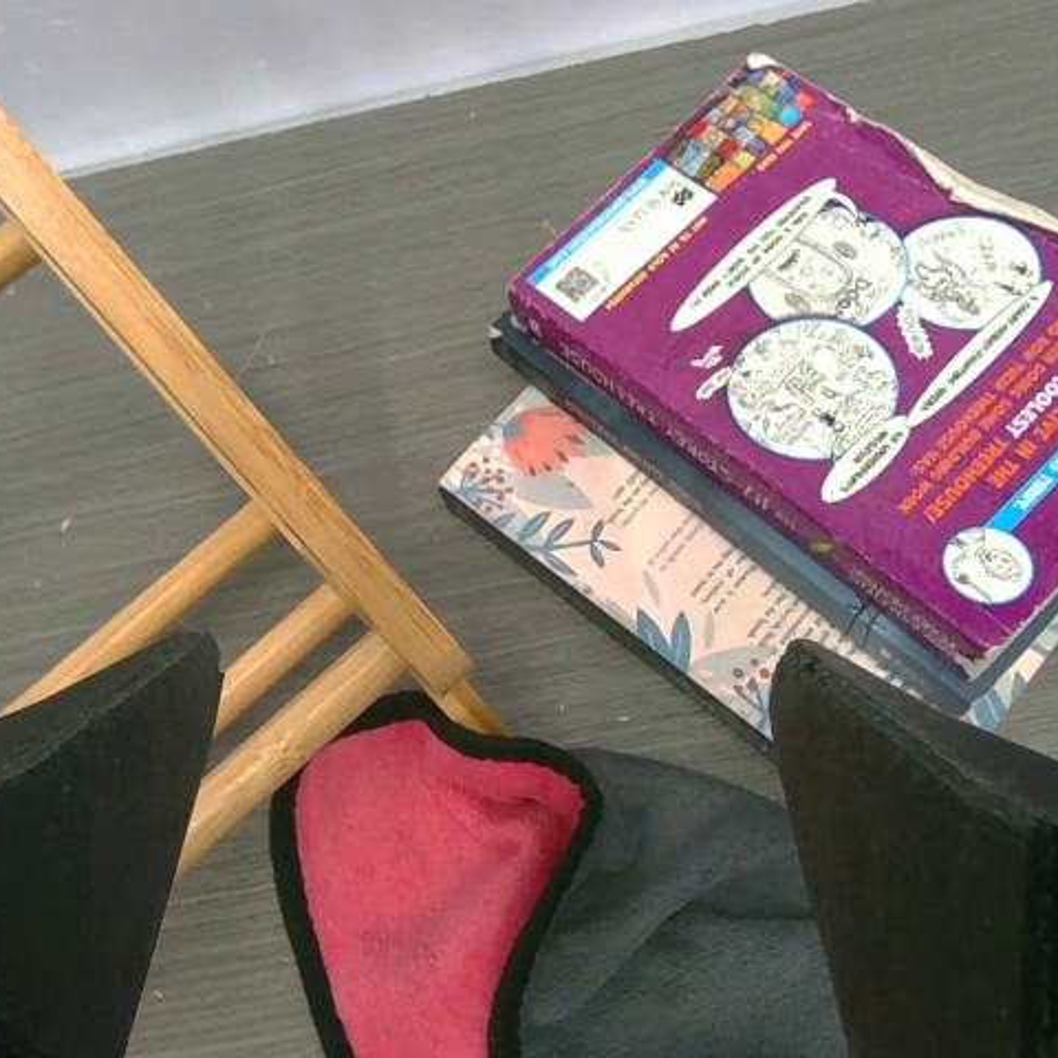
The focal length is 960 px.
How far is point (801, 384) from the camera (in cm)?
29.7
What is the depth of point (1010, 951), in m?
0.079
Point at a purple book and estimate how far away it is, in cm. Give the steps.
Location: (929, 373)
Edge pixels: (753, 504), (995, 192)
Span in pixels = √((995 - 753)² + (504 - 192)²) = 395 px
Actual span ≈ 13.0 cm
Distance from the camera = focal length × actual span / span in pixels = 960 × 13.0 / 395 = 31.6 cm
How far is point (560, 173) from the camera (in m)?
0.442
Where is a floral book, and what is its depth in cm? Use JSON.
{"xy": [547, 490], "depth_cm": 34.4}
